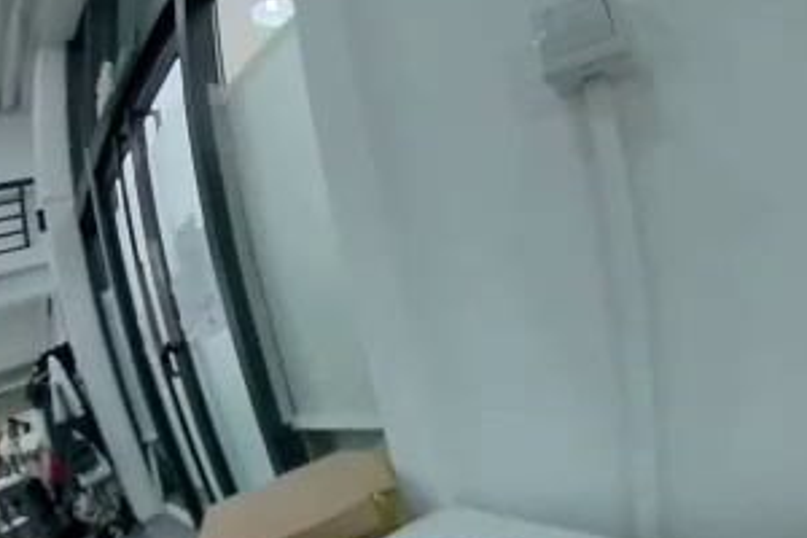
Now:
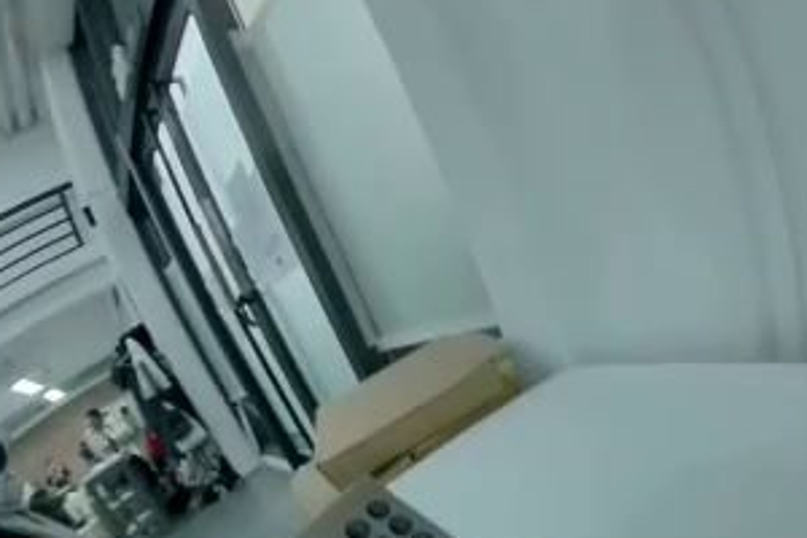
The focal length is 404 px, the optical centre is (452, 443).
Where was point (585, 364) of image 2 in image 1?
[460, 506]
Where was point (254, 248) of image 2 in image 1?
[189, 301]
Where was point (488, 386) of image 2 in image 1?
[367, 519]
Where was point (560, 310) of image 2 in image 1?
[444, 453]
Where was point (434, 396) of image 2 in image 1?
[312, 524]
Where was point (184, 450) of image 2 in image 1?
[85, 484]
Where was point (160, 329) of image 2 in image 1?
[84, 352]
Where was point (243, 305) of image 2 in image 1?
[169, 353]
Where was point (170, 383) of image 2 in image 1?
[84, 411]
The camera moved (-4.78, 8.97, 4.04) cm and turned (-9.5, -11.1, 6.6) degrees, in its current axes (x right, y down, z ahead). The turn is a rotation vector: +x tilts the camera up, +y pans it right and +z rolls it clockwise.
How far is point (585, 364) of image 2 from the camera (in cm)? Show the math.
Same point in image 1: (460, 506)
Lens distortion: small
Corrected for the turn = (460, 506) rotated by (9.5, 11.1, -6.6) degrees = (543, 433)
Shift in y = 433 - 364 = 69 px
Pixels from centre = 433 - 443 = -10 px
Depth = (focal length × move down - pixels from centre × move ahead) / shift = (404 × 8.97 - (-10) × 4.04) / 69 = (3623.88 - (-40.4)) / 69 = 3664.28 / 69 = 53.1 cm
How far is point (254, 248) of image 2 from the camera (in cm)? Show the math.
Same point in image 1: (189, 301)
Lens distortion: too large to triangulate
Depth by eye ≈ 160.4 cm
